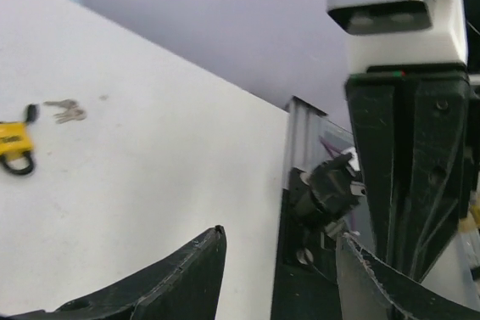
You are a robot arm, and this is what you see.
TCP approach distance the lock at (2, 137): 23.1 centimetres.
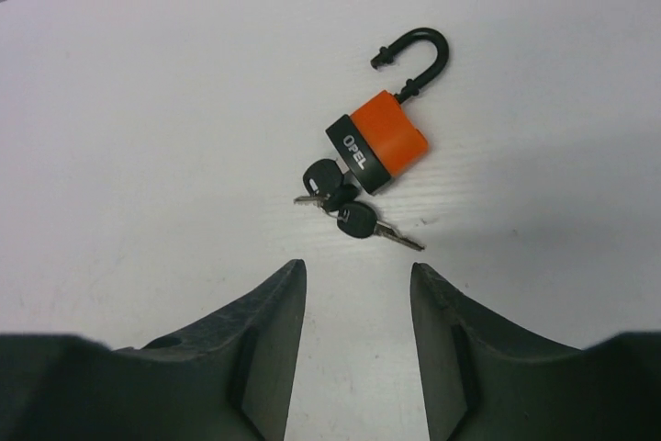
TCP approach distance the padlock at (380, 142): 8.9 centimetres.
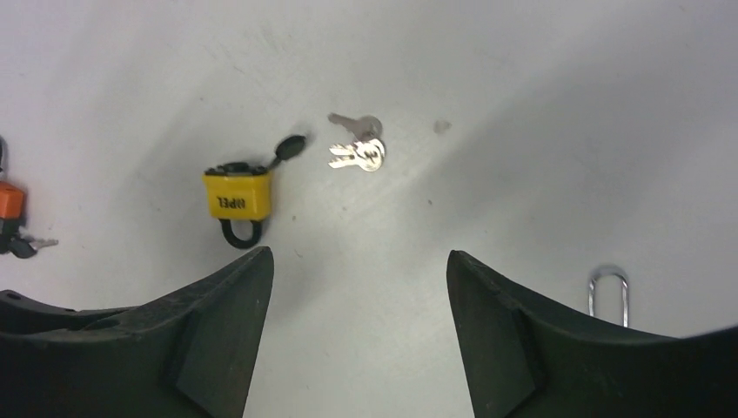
TCP approach distance the lock at (237, 182): 11.0 centimetres.
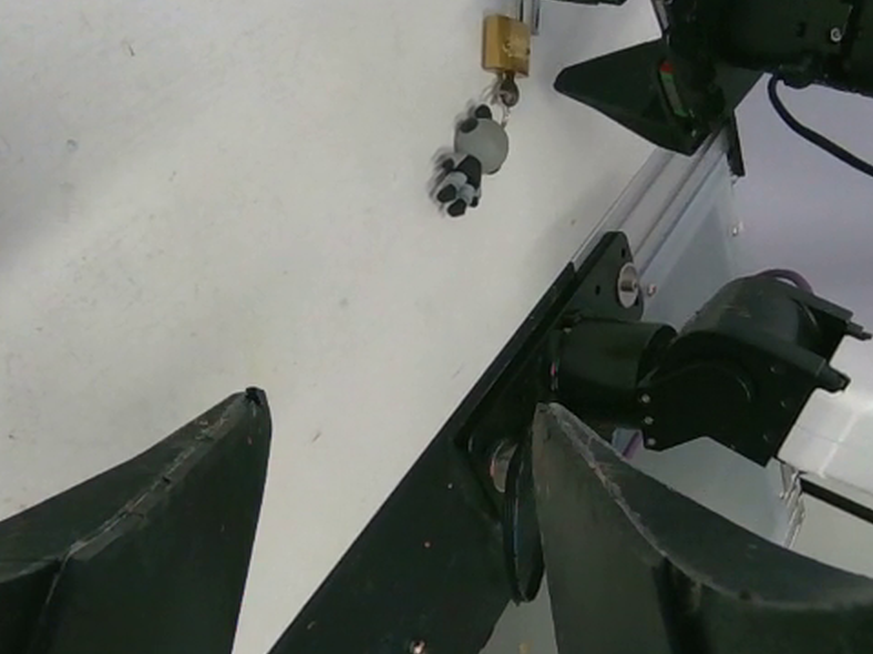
TCP approach distance the small brass lock at (505, 31): 28.7 centimetres.
